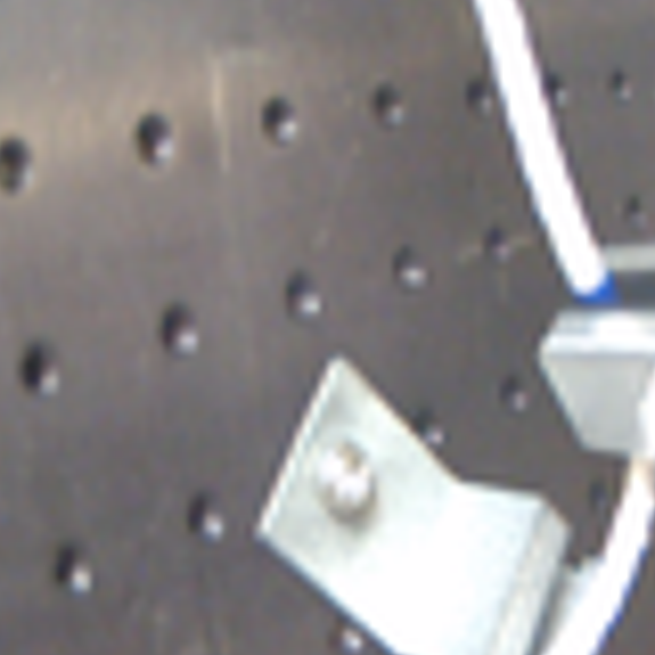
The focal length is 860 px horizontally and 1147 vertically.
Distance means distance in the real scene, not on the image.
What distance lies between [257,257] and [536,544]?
6.4 cm

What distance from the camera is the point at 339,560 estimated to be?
161mm

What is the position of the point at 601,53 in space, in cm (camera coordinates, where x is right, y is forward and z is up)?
(6.9, 20.7, 5.3)

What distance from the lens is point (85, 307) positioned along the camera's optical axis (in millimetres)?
139

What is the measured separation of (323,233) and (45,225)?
5.3cm

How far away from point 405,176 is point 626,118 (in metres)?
0.07

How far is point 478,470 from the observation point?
183mm

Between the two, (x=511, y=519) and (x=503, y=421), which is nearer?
(x=511, y=519)

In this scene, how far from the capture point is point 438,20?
0.18 metres

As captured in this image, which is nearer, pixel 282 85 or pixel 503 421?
pixel 282 85

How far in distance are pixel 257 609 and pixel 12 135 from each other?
76mm

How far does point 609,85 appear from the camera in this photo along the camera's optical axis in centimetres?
20.9

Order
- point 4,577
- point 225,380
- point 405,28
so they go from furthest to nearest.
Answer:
1. point 405,28
2. point 225,380
3. point 4,577

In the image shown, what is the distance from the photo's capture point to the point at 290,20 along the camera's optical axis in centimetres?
16.0

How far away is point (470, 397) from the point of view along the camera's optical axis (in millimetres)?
182

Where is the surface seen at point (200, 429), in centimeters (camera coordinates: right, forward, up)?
(-2.2, 15.0, -1.3)

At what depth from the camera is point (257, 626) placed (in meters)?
0.15

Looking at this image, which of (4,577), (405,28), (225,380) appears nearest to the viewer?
(4,577)

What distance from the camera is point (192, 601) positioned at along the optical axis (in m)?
0.15

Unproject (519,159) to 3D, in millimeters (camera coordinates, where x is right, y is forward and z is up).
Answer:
(43, 190, 29)

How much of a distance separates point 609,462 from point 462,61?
8.4 cm

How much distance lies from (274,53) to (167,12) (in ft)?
0.07

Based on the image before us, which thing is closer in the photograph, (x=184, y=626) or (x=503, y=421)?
(x=184, y=626)
